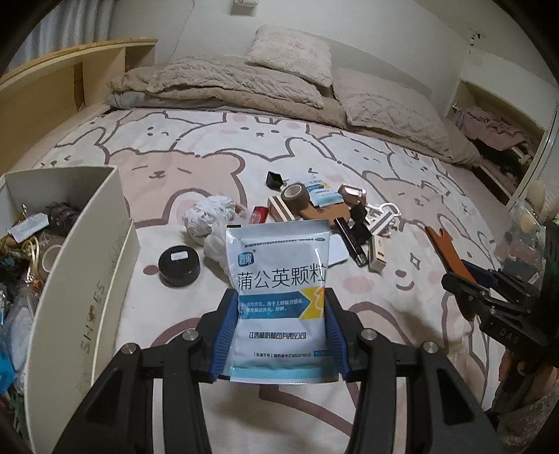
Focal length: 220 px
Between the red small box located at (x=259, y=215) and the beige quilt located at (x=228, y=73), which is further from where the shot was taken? beige quilt
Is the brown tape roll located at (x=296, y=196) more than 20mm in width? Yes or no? yes
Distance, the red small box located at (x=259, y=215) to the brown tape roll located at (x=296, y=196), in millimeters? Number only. 63
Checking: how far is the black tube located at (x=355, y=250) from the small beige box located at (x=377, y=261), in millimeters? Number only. 36
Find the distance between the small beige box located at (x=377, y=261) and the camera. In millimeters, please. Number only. 271
